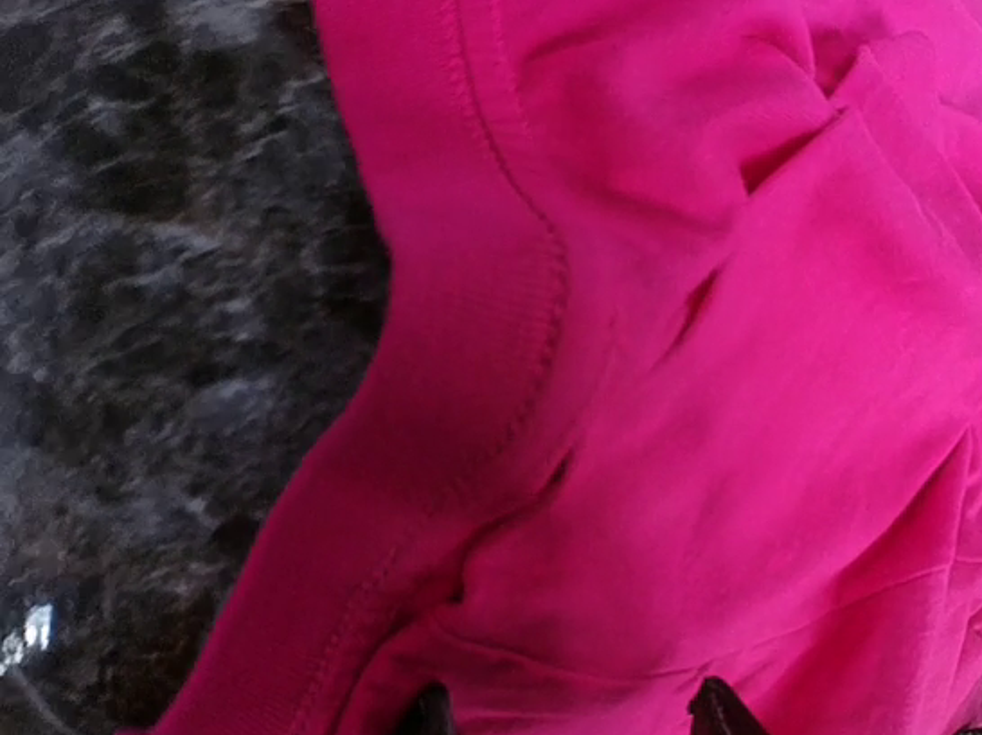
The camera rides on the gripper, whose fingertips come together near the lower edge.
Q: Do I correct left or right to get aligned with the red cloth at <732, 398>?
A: Should be right.
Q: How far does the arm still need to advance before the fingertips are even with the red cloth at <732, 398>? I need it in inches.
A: About 1.7 inches, forward only.
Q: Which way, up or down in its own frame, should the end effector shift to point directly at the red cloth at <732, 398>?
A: Move up.
